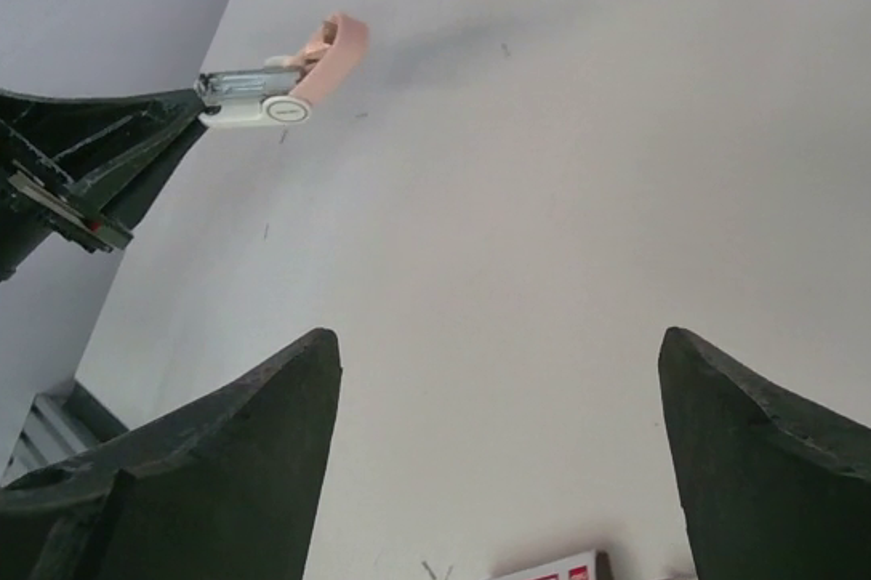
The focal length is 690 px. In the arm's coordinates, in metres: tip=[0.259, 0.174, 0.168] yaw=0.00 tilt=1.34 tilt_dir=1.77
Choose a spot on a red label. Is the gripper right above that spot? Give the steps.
Red label: at (578, 577)
Spot straight below the gripper: (762, 425)
Offset right in the image ≈ -0.078 m
Offset up in the image ≈ -0.056 m
Image right, in the arm's axes = (cos(yaw), sin(yaw)) = (cos(0.00), sin(0.00)) = (1.000, 0.000)
Image up, in the arm's axes = (-sin(yaw), cos(yaw)) = (0.000, 1.000)
Move = offset right × image right + offset up × image up = -0.078 × (1.000, 0.000) + (-0.056) × (0.000, 1.000) = (-0.078, -0.056) m
Target = tip + move = (0.259, 0.174) + (-0.078, -0.056) = (0.181, 0.118) m
Length of the move = √((-0.078)² + (-0.056)²) = 0.096 m
Lined up (within 0.02 m)? 0.096 ≥ 0.02, so no
